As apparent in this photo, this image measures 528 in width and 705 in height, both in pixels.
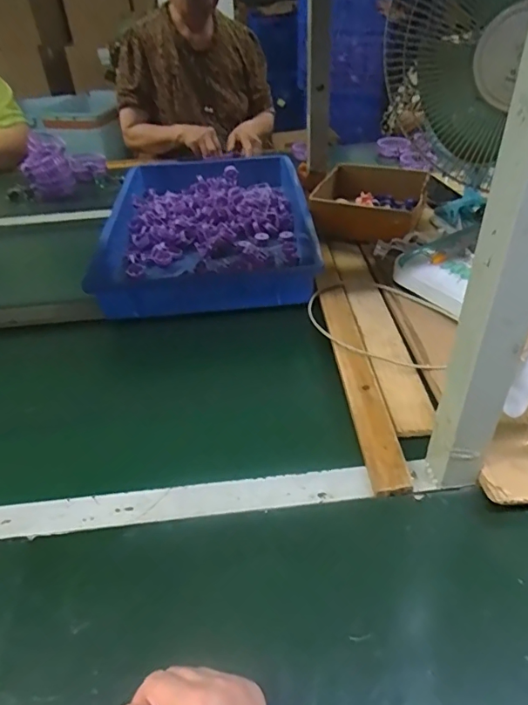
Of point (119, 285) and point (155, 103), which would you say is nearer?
point (119, 285)

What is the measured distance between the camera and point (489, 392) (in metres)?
0.423

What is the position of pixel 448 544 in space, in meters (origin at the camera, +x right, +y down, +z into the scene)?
(0.175, 0.181, 0.461)

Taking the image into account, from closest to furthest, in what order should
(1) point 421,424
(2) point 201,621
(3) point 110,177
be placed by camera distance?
1. (2) point 201,621
2. (1) point 421,424
3. (3) point 110,177

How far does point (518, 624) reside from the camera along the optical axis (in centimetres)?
40.4

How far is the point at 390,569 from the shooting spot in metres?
0.444

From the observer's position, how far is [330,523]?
0.481 meters

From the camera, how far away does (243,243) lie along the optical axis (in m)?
0.889

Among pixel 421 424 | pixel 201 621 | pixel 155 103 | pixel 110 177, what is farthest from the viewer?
pixel 155 103

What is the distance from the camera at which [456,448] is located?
468mm

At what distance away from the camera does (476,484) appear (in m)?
0.508

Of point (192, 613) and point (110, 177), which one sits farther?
point (110, 177)

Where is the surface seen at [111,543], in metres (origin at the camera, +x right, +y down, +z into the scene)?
(-0.152, 0.189, 0.484)

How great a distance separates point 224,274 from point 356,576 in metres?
0.496

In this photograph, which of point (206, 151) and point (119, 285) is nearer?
point (119, 285)

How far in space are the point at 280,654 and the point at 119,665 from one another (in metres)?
0.133

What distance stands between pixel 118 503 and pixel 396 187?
0.834 metres

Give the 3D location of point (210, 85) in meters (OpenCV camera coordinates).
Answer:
(-0.149, -0.743, 1.356)

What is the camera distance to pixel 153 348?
0.774 meters

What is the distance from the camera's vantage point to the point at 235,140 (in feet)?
4.336

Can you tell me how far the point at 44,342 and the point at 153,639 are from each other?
1.774ft

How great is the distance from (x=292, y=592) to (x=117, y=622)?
0.155 metres

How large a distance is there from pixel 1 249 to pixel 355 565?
3.664ft
